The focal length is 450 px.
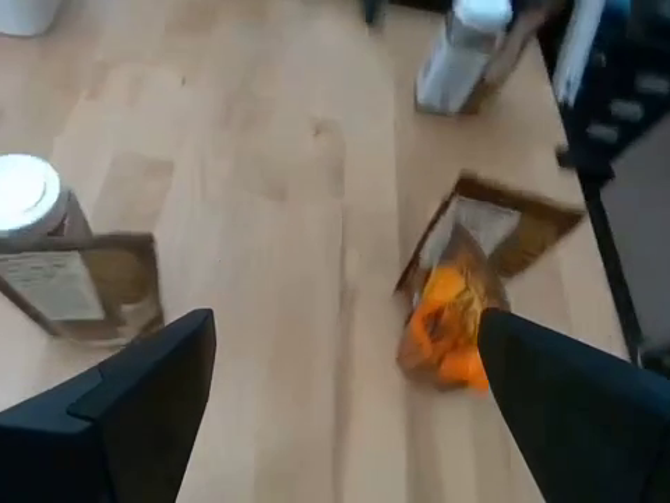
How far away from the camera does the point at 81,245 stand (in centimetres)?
18.8

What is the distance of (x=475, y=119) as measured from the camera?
0.47 m

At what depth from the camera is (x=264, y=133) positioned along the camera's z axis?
0.40m

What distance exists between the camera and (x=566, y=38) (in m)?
0.52

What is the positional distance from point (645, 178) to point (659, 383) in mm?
2102

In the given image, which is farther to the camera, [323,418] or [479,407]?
[479,407]

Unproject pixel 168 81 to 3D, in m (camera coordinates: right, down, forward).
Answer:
(-0.152, -0.154, 0.400)

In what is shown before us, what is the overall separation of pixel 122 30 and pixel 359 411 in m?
0.41

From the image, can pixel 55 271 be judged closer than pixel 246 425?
Yes

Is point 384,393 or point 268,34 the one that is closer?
point 384,393

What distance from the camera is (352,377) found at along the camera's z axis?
305 millimetres

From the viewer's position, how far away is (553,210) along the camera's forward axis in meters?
0.26

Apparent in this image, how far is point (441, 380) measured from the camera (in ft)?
0.97

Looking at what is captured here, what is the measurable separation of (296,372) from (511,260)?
0.15m

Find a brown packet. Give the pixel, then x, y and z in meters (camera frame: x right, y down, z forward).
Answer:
[64, 281], at (-0.130, 0.014, 0.208)

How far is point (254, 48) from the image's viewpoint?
0.45 meters

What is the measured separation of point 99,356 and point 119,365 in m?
0.23

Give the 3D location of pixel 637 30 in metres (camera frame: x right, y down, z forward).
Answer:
(0.370, -0.272, 0.582)
